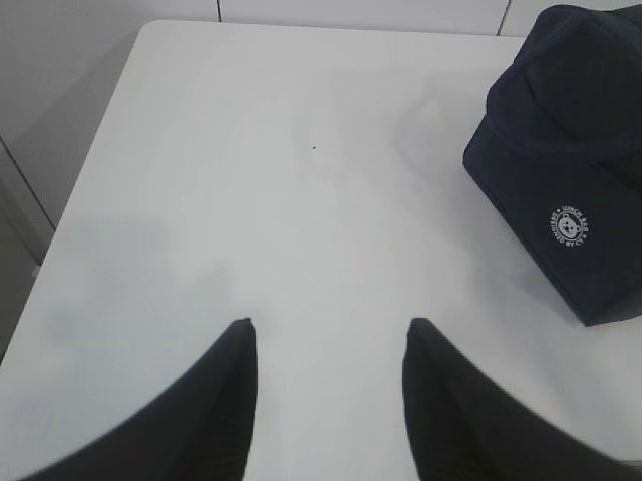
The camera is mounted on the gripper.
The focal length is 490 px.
Question: The bag seen at <573, 150>, left or right of the fingertips, and how much?
A) right by 0.17 m
B) left by 0.17 m
Answer: A)

Question: distance camera the bag seen at <573, 150>
A) 0.72 m
B) 0.34 m
Answer: B)

